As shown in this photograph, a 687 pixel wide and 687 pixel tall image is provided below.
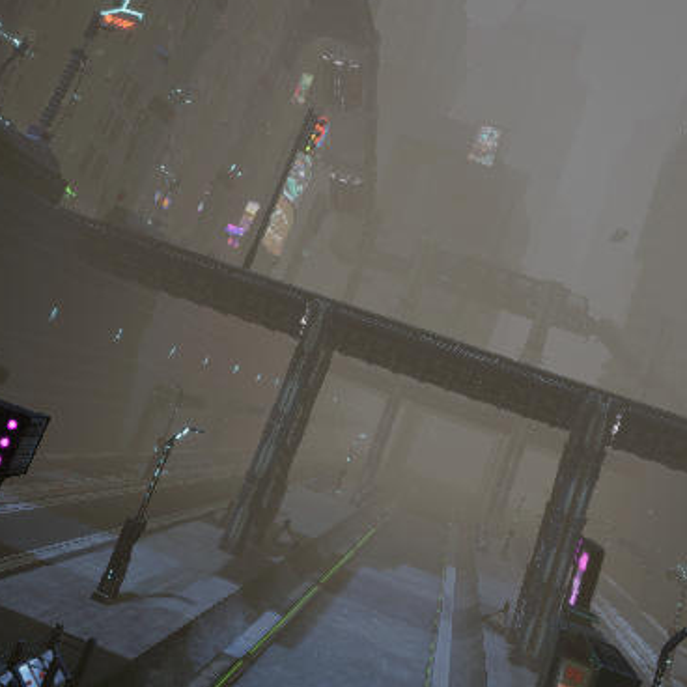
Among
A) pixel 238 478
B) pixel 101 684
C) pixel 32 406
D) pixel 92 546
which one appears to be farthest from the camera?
pixel 238 478

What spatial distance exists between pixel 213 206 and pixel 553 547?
38005mm

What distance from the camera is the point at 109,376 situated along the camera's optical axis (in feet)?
125

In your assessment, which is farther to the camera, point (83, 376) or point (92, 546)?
point (83, 376)

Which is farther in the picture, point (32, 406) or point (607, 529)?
point (607, 529)

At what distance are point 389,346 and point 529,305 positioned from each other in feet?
167

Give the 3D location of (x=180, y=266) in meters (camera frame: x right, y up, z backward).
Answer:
(-7.45, 3.73, -29.98)

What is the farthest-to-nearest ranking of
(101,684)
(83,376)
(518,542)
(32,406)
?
(518,542)
(83,376)
(32,406)
(101,684)

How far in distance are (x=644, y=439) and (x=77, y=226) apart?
2841 centimetres

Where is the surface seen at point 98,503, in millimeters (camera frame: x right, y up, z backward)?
(-10757, -7196, -29458)

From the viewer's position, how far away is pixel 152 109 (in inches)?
1590

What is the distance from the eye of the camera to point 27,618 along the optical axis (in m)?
17.4

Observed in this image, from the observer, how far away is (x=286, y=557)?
3009 centimetres

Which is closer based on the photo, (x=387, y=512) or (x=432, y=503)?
(x=387, y=512)

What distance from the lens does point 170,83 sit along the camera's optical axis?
40.7 metres

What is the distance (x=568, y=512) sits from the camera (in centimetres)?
2738

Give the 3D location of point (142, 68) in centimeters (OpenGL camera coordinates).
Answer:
(-1403, 2002, -4567)

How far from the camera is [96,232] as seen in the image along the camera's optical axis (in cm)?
3094

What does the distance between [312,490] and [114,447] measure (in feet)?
53.8

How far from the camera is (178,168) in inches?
2237

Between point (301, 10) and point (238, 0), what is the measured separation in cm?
781

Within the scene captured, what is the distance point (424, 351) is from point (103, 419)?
22185 mm

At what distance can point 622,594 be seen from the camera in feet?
164
